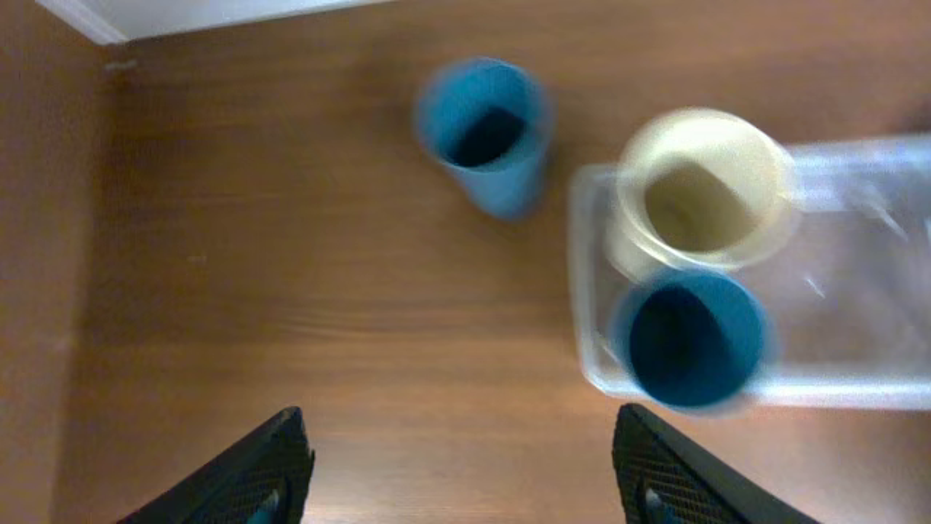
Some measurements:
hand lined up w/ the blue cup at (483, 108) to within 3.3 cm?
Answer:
Yes
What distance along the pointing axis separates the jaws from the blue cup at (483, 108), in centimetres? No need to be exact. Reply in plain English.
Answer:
Ignoring sideways offset, the blue cup at (483, 108) is ahead of the fingertips along the gripper's axis by 36 cm.
